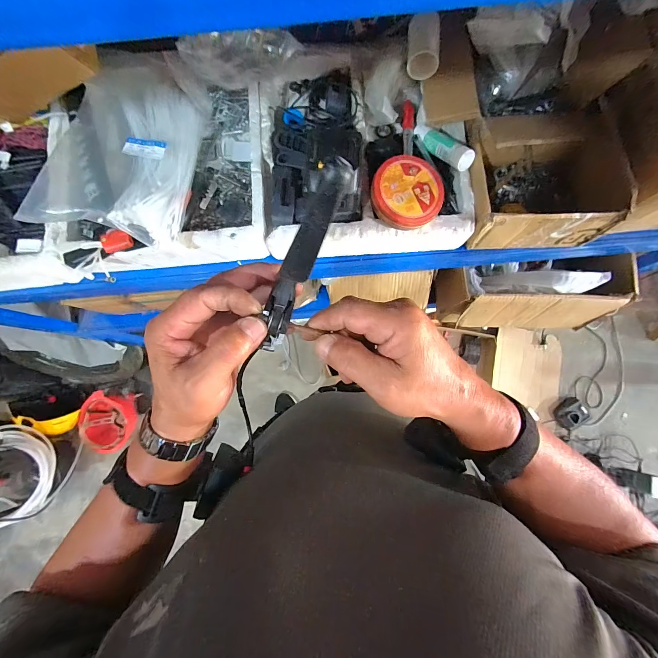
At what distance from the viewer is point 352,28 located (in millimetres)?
502

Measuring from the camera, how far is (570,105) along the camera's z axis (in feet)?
1.533

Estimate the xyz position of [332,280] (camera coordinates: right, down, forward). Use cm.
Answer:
(0.7, -9.8, 64.2)

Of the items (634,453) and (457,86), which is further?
(634,453)

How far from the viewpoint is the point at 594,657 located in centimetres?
14.4

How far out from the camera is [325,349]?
0.755 feet

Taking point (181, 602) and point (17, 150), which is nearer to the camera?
point (181, 602)

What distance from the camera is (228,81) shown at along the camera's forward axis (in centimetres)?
48.6

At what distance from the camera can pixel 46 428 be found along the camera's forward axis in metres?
1.137

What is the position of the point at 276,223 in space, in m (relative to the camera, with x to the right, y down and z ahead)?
(-0.077, -0.156, 0.466)

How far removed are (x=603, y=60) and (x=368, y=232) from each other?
1.255ft

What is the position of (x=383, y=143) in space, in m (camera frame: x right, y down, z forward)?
(0.083, -0.285, 0.484)

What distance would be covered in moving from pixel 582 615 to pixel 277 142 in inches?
23.21

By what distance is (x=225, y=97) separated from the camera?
551 millimetres

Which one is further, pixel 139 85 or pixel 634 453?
pixel 634 453

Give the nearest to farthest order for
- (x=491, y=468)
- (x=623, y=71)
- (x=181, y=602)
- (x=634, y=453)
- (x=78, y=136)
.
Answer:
1. (x=181, y=602)
2. (x=491, y=468)
3. (x=623, y=71)
4. (x=78, y=136)
5. (x=634, y=453)

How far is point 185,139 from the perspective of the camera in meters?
0.493

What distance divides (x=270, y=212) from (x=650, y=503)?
5.366 ft

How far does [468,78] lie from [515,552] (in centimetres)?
59.2

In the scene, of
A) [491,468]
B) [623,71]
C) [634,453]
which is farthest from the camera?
[634,453]

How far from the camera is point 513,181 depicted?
51.6 cm

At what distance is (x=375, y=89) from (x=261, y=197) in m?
0.225

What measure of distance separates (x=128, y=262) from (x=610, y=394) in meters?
1.687
